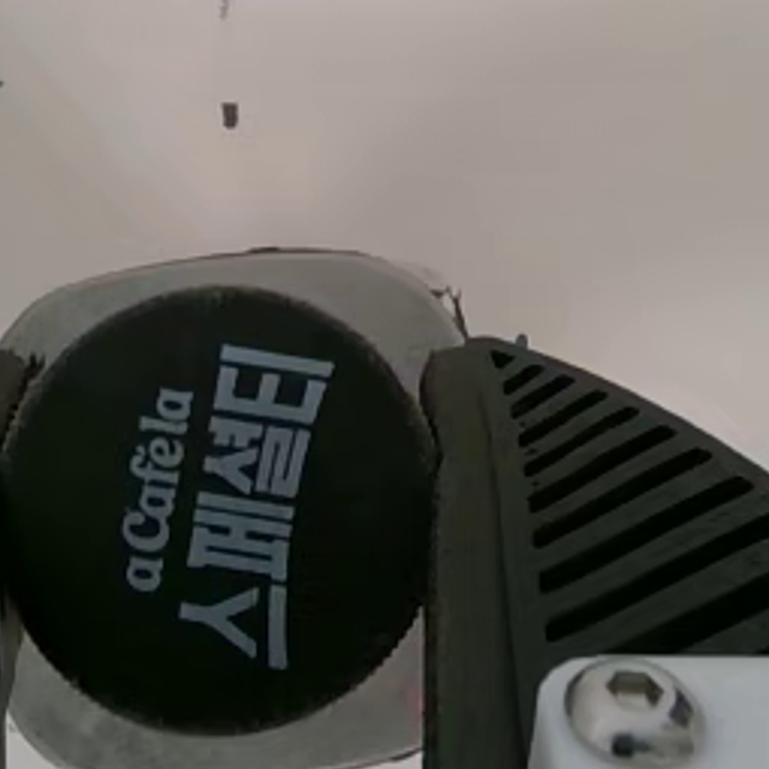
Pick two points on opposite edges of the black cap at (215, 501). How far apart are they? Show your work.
Physical size ≈ 3.7 cm
Endpoints: (195, 731), (235, 290)
Apparent size = √((235 − 195)² + (731 − 290)²) = 443 px
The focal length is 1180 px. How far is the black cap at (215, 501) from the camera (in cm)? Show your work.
Depth = focal length × physical size ÷ apparent size = 1180 × 3.7 ÷ 443 = 9.9 cm
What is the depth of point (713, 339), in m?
0.291
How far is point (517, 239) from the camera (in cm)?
29.3
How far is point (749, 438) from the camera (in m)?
0.286
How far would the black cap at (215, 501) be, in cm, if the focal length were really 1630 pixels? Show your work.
Depth = focal length × physical size ÷ apparent size = 1630 × 3.7 ÷ 443 = 13.6 cm
